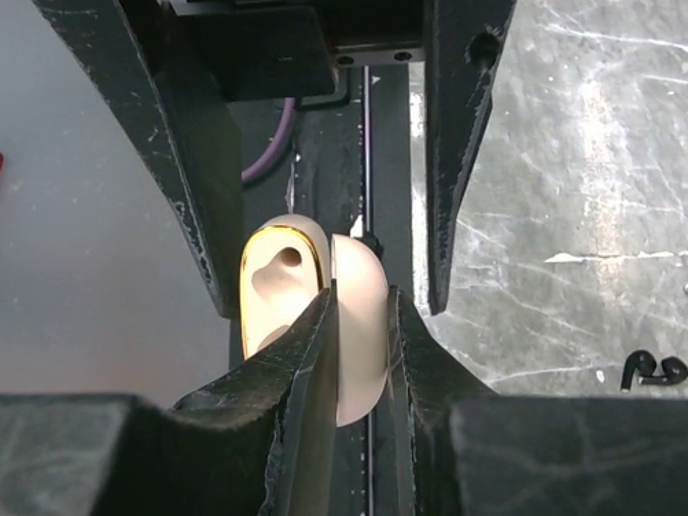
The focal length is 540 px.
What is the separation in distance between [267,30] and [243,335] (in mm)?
87

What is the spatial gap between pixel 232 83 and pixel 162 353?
35.9 cm

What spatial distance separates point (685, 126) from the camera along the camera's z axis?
0.380 m

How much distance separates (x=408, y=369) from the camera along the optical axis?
0.297ft

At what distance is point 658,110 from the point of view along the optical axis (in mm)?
389

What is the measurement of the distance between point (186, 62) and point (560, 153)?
337mm

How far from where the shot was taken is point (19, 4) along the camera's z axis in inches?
25.32

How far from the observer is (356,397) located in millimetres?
141

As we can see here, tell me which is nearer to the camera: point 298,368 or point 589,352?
point 298,368

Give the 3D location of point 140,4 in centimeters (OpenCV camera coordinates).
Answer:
(-4.7, -5.8, 12.5)

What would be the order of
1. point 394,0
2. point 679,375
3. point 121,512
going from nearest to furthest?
point 121,512 → point 394,0 → point 679,375

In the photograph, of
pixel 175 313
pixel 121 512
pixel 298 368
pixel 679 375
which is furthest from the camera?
pixel 175 313

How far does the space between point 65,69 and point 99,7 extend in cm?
55.9

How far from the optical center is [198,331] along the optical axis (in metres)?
0.479

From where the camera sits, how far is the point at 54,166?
573 millimetres

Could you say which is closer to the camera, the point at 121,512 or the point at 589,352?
the point at 121,512

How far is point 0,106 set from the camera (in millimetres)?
618

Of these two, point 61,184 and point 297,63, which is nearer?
point 297,63

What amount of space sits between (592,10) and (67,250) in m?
0.526

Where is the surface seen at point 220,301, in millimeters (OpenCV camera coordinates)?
(-38, 13, 169)

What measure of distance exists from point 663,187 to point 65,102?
0.582 metres

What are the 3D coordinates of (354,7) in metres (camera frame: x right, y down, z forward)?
(0.003, -0.074, 0.156)

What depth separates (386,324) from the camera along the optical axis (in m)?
0.139
